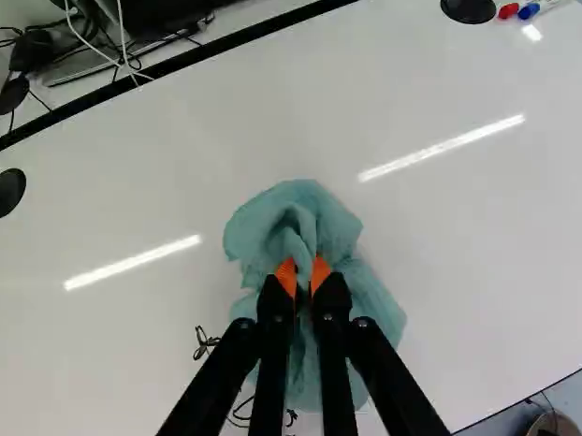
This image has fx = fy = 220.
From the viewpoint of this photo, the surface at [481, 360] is 21.1 centimeters away.
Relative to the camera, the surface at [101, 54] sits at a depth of 37.6 centimeters.
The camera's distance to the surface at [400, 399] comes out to 8.2 centimeters.
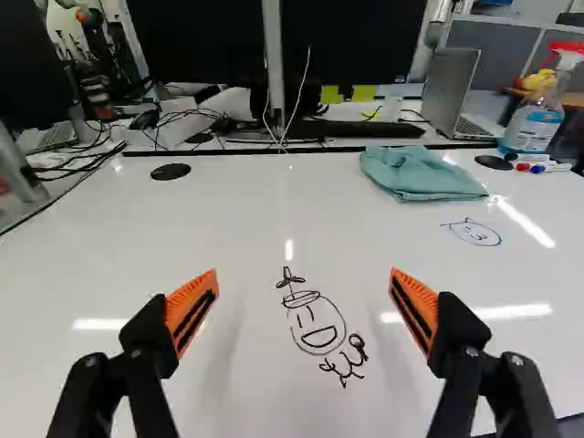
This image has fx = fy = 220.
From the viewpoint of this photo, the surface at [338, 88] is 67.5 centimeters away.
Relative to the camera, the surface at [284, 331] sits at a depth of 21.9 centimeters.
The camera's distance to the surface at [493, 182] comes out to 48.9 centimeters.
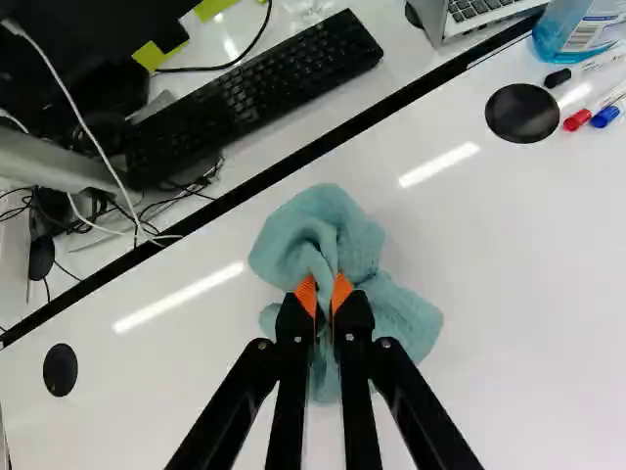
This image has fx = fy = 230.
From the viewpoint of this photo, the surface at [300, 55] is 35.8 centimeters away.
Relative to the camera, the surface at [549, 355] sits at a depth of 25.5 centimeters.
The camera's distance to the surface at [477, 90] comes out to 32.3 centimeters.
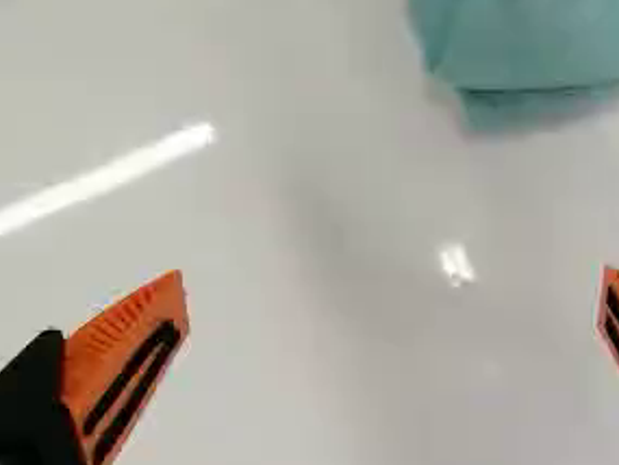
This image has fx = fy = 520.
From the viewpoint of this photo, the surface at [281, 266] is 34.3 centimeters away.
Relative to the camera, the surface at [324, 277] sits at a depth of 33.4 centimeters.
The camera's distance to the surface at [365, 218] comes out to 32.3 centimeters.
